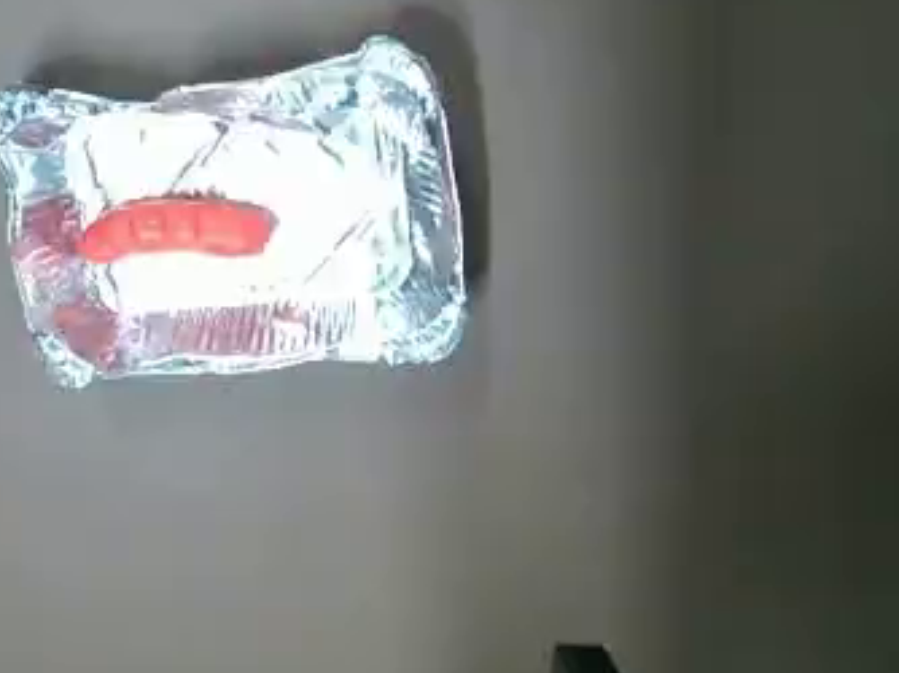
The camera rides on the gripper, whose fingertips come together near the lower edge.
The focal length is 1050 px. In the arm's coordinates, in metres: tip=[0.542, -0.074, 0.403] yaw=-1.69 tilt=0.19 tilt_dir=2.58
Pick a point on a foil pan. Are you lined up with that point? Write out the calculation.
Foil pan: pixel (262, 224)
Where the gripper would land: (365, 192)
Offset right in the picture ≈ -0.053 m
Offset up in the picture ≈ -0.016 m
Picture right, in the arm's axes = (cos(yaw), sin(yaw)) = (cos(-1.69), sin(-1.69)) = (-0.119, -0.993)
Picture up, in the arm's axes = (-sin(yaw), cos(yaw)) = (0.993, -0.119)
Move = offset right × picture right + offset up × picture up = -0.053 × (-0.119, -0.993) + (-0.016) × (0.993, -0.119) = (-0.010, 0.055) m
Target = tip + move = (0.542, -0.074) + (-0.010, 0.055) = (0.532, -0.019) m
Distance to move = √((-0.010)² + 0.055²) = 0.056 m
Lined up (within 0.02 m)? 0.056 ≥ 0.02, so no
